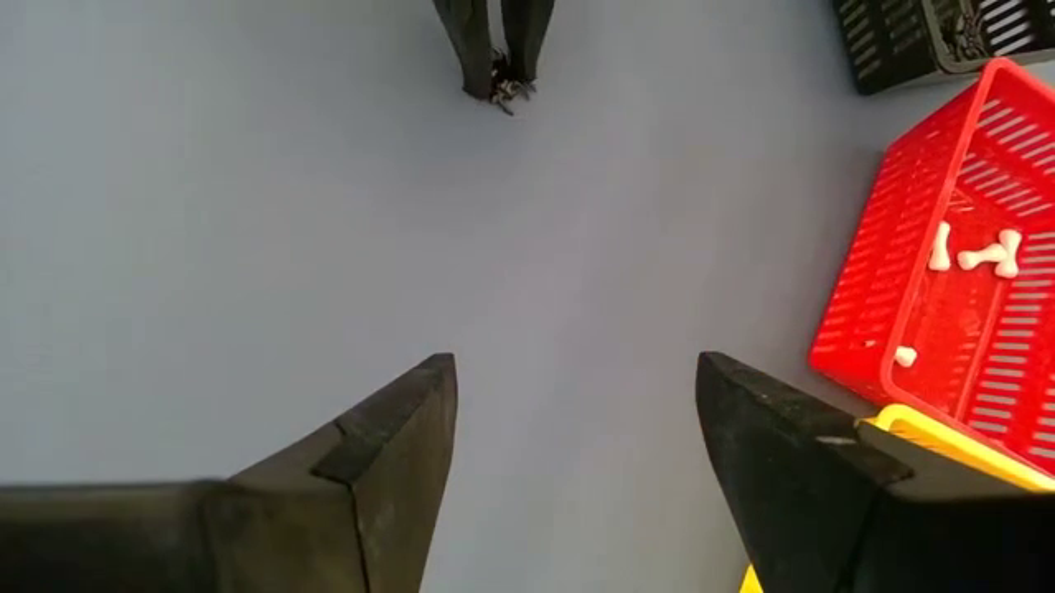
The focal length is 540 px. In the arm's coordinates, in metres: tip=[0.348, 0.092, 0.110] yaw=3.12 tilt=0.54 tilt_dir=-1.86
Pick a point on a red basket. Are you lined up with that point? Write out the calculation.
Red basket: at (998, 354)
Where the gripper would land: (507, 385)
Gap right in the image ≈ 0.243 m
Gap up in the image ≈ 0.015 m
Image right, in the arm's axes = (cos(yaw), sin(yaw)) = (cos(3.12), sin(3.12)) = (-1.000, 0.022)
Image up, in the arm's axes = (-sin(yaw), cos(yaw)) = (-0.022, -1.000)
Move = gap right × image right + gap up × image up = 0.243 × (-1.000, 0.022) + 0.015 × (-0.022, -1.000) = (-0.243, -0.010) m
Target = tip + move = (0.348, 0.092) + (-0.243, -0.010) = (0.105, 0.082) m
Distance to move = √((-0.243)² + (-0.010)²) = 0.243 m
Lined up (within 0.02 m)? 0.243 ≥ 0.02, so no
